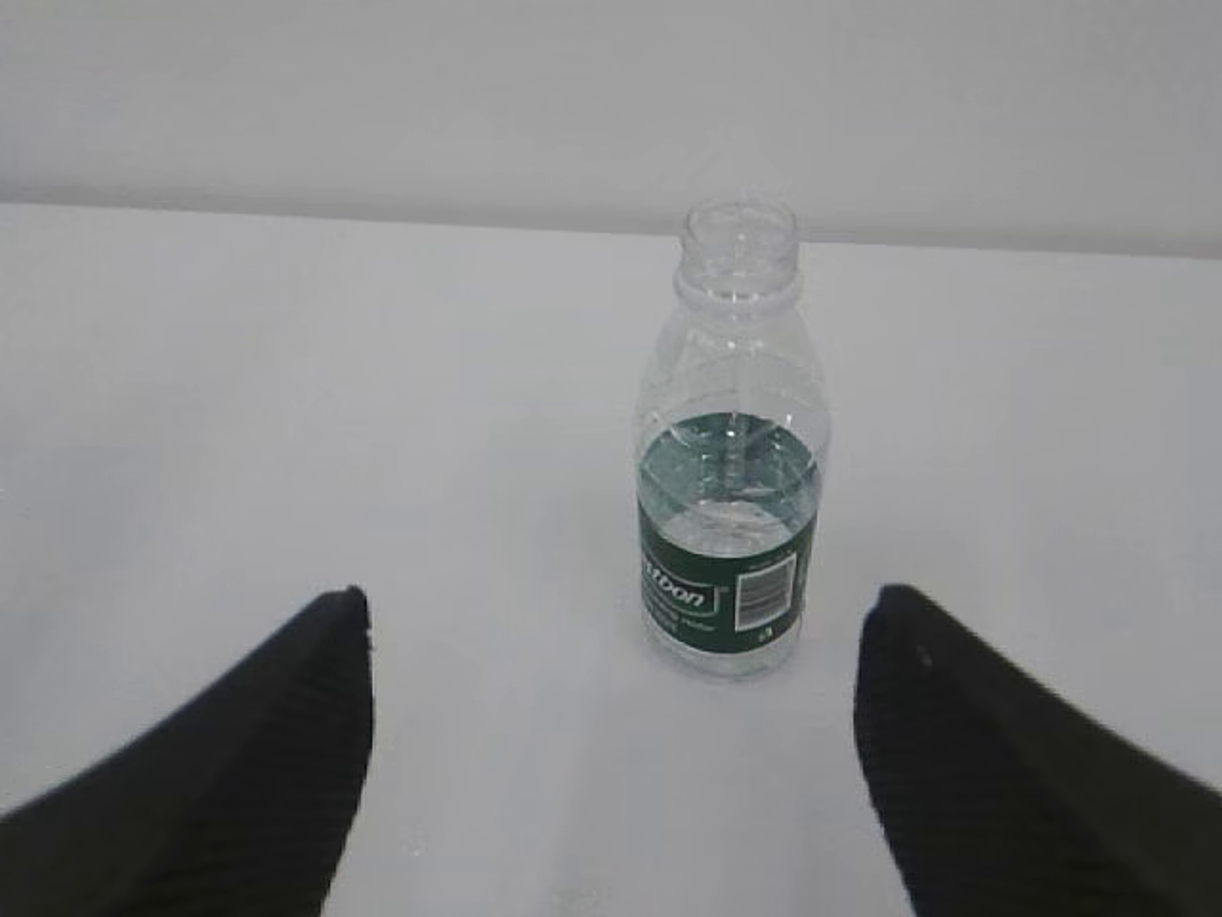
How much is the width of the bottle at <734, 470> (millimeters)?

Roughly 55 millimetres.

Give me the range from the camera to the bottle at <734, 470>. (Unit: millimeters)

Roughly 263 millimetres.

